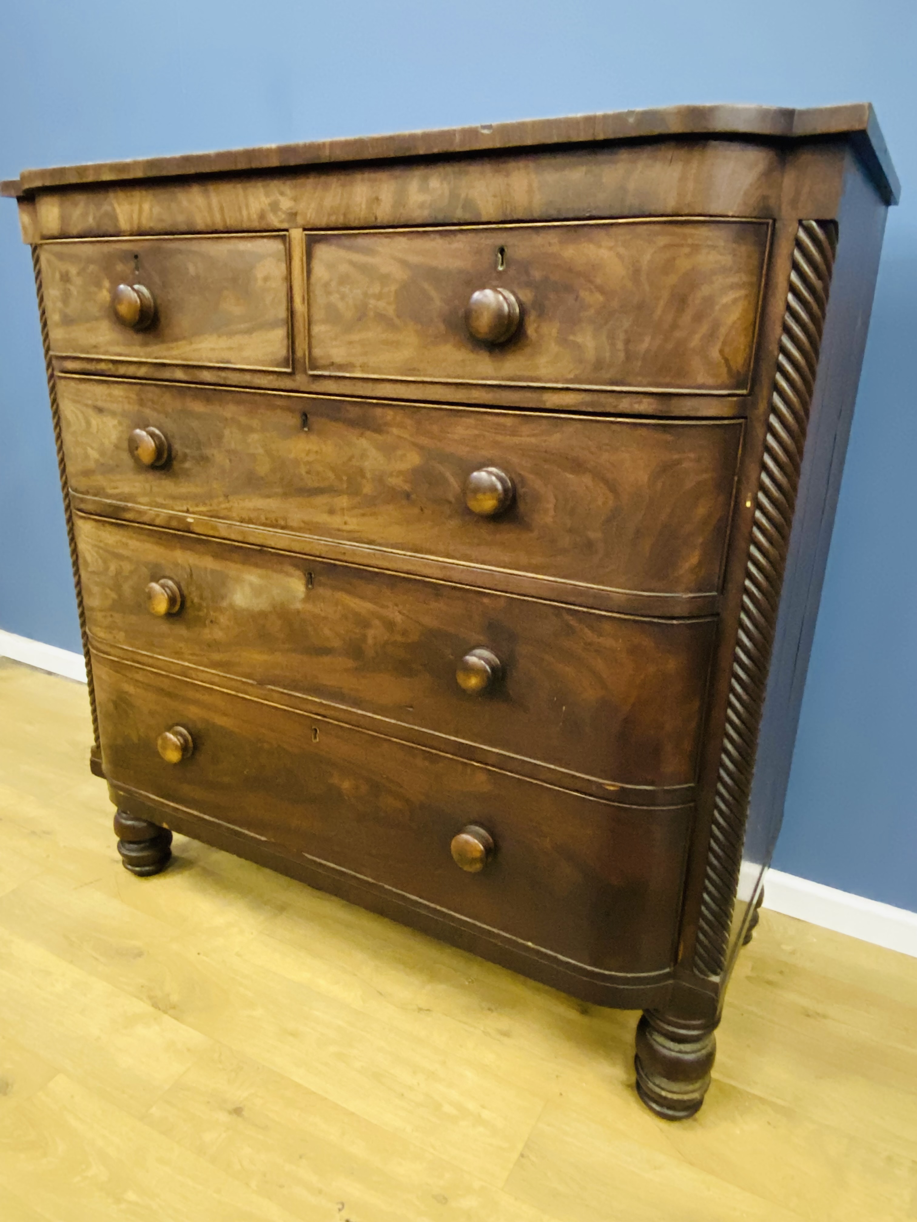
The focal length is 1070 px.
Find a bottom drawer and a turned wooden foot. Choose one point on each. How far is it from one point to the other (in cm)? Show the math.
Bottom drawer: pixel (406, 815), depth ≈ 155.1 cm
Turned wooden foot: pixel (674, 1063), depth ≈ 149.0 cm
Offset across the image ≈ 50.1 cm
Depth offset = 155.1 - 149.0 = 6.1 cm
Total distance = sqrt(offset across the image^2 + depth offset^2) = sqrt(50.1^2 + 6.1^2) = 50.5 cm
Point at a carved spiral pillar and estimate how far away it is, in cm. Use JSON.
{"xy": [762, 582], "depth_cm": 127.0}
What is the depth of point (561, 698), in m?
1.37
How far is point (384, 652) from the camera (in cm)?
148.8
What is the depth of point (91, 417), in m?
1.68
